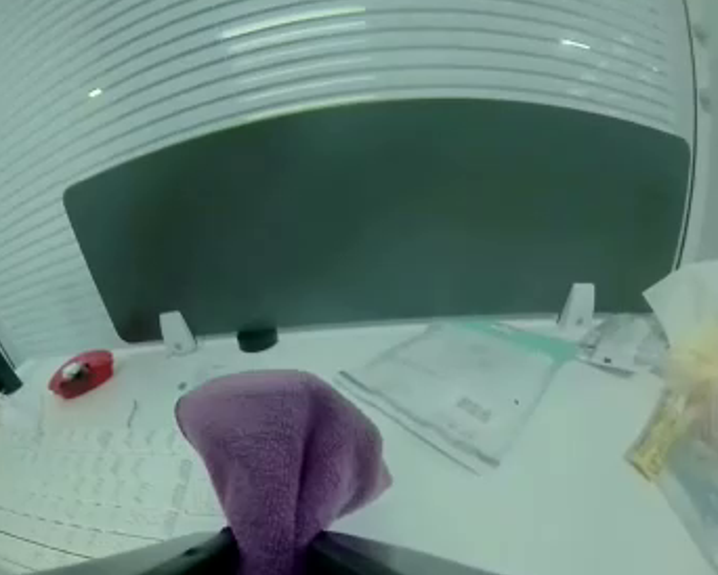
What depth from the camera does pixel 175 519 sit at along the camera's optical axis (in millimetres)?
137

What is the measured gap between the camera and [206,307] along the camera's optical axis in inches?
15.06

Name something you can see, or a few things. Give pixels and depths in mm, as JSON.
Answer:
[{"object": "purple cloth", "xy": [273, 466], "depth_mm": 88}]

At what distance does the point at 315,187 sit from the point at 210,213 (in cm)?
12.1

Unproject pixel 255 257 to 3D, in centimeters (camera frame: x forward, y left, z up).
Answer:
(36.5, 11.9, 3.9)

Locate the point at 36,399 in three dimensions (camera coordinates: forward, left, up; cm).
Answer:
(28.4, 45.6, -13.8)

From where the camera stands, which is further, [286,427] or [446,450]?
[446,450]

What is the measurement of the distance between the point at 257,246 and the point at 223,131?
132mm

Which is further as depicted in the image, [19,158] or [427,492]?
[19,158]

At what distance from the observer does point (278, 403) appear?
0.337 ft

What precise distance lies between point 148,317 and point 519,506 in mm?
464

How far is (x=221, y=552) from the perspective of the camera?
63 millimetres

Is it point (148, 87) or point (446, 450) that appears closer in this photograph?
point (446, 450)

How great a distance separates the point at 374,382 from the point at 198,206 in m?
0.274

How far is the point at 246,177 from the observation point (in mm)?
333

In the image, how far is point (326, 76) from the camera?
364 mm

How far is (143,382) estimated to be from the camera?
32.2 centimetres

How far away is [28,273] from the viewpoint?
1.260 ft
